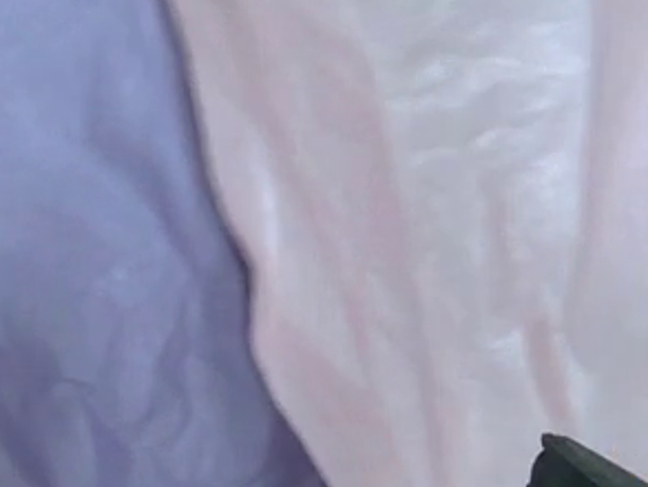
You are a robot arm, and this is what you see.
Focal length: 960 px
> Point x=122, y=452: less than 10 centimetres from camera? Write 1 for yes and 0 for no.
0
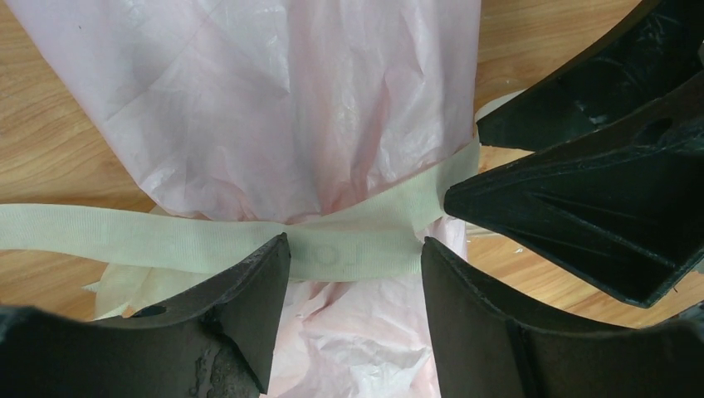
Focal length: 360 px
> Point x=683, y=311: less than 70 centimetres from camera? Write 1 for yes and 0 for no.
1
